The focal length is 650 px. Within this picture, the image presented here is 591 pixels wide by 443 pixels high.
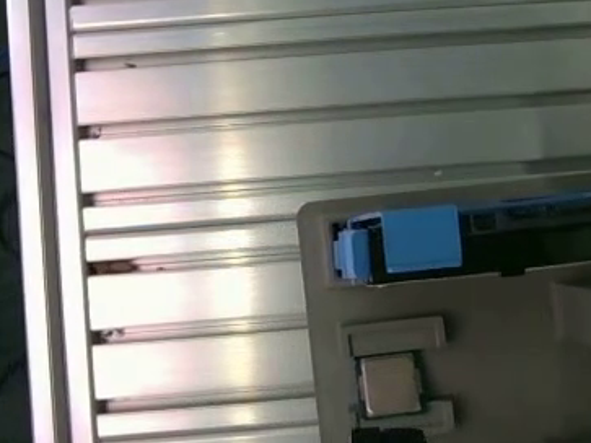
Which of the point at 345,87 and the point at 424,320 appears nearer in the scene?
the point at 424,320

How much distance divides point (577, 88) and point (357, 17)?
13.8cm

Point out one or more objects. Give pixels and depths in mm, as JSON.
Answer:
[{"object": "disk", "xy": [508, 238], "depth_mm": 219}, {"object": "grey holder", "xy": [508, 350], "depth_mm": 363}]

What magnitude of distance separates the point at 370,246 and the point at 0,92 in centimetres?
120.2

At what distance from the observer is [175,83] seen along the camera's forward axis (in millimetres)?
386

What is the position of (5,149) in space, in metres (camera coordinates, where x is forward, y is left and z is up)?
(1.239, 0.539, 0.136)

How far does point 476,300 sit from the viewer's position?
0.364 metres

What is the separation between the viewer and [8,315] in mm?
1229

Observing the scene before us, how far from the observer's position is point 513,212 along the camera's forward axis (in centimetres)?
22.1

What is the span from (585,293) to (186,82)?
0.252 metres

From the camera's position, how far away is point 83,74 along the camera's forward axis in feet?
1.270

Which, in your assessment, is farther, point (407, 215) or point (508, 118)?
point (508, 118)

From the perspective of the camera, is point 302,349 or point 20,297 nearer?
point 302,349

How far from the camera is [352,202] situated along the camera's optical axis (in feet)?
1.225

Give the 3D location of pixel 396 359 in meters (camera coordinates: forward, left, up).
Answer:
(0.360, -0.057, -0.077)

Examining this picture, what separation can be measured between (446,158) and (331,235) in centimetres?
9.3

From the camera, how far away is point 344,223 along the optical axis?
0.333 meters

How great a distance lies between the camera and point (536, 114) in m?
0.374
